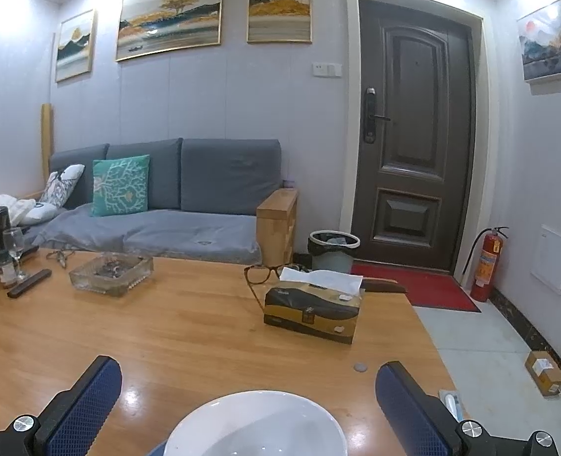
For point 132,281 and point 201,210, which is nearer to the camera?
point 132,281

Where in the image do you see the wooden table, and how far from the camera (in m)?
(173, 333), 0.450 m

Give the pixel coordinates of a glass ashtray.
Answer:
(111, 273)

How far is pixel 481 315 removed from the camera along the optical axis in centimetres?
148.8

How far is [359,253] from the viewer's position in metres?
2.129

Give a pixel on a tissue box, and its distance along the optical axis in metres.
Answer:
(314, 308), 0.460 metres

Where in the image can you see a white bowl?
(255, 452)

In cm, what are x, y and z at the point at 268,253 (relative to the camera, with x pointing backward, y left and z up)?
(-120.4, 4.7, -10.1)

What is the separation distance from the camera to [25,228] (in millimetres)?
1358

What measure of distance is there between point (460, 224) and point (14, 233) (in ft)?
8.071

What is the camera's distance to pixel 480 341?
123.6 centimetres

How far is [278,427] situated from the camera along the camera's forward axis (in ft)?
0.613

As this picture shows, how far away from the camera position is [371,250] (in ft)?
6.937

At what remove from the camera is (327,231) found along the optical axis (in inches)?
69.55

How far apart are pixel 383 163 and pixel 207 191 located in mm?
1168

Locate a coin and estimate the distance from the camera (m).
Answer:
(360,367), 0.403 m

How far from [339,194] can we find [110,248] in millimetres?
1331

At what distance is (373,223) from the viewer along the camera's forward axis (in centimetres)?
207.5

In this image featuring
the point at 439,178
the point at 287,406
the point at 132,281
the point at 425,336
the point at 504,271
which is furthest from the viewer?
the point at 439,178

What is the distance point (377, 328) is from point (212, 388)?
1.029ft

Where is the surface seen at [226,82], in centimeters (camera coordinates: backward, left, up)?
(-175.1, 31.4, 92.7)

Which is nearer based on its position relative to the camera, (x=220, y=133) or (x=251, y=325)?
(x=251, y=325)
